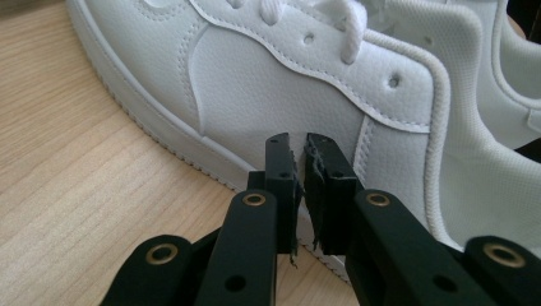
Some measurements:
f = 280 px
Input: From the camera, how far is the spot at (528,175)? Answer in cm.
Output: 12.3cm
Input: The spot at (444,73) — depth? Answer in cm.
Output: 8.4cm
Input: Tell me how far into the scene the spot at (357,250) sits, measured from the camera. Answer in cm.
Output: 7.4cm
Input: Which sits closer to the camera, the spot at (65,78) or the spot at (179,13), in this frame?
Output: The spot at (179,13)
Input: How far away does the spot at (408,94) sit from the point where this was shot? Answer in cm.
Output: 8.6cm
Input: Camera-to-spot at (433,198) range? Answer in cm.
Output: 9.0cm
